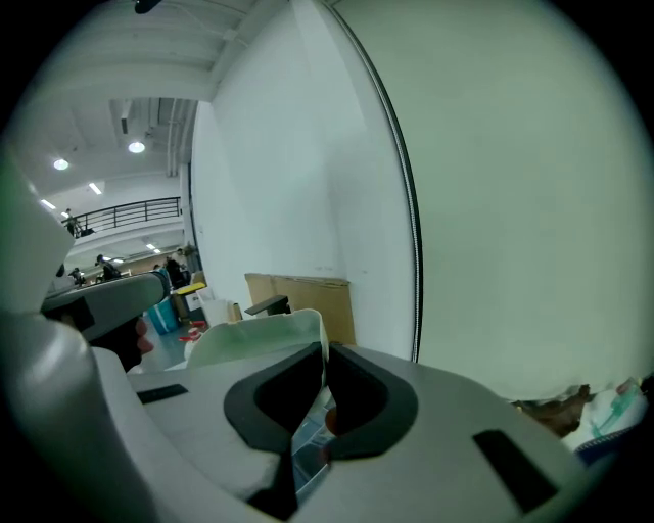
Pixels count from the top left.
Input: From the camera, how far is the spot at pixel (x=427, y=297)? No need to be exact.
Output: 15 inches
Input: depth from camera for the spot at pixel (x=315, y=294)
No need to be exact.
Output: 15 inches
Input: What distance separates the spot at pixel (x=355, y=293) from the camera? No need to be exact.
Output: 12 inches
Input: What is the distance between the camera and the spot at pixel (x=451, y=196)? No need to be exact.
Output: 13 inches
